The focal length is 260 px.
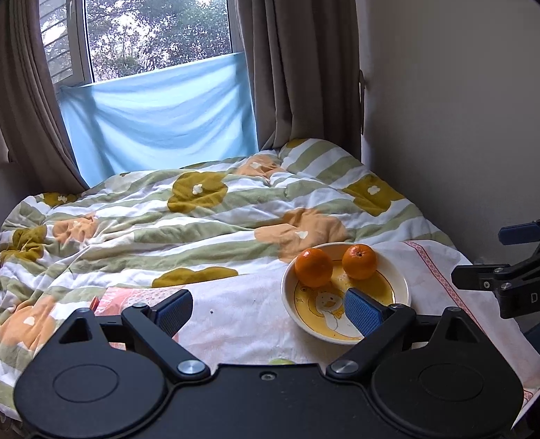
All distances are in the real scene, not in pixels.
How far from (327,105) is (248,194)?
2.586 feet

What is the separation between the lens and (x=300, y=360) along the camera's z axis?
1.015ft

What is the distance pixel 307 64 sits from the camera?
3.677 ft

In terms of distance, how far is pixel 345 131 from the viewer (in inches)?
56.87

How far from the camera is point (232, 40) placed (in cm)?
121.0

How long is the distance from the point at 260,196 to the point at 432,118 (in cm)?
79.2

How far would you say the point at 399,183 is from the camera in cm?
121.1

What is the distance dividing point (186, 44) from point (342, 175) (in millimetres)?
1132

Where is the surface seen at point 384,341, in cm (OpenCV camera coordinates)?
(3.7, 3.8, 7.1)

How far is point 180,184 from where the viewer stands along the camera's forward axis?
1.059 meters

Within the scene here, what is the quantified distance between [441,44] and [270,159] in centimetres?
98.6

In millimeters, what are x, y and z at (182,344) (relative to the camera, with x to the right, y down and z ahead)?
(-129, 182, 336)

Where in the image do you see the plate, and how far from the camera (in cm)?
(290, 305), 35.4 cm

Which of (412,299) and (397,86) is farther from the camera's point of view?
(397,86)

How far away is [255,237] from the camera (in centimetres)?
79.4

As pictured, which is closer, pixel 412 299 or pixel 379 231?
pixel 412 299

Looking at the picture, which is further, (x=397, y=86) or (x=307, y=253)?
(x=397, y=86)

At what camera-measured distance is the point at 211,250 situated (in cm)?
76.5
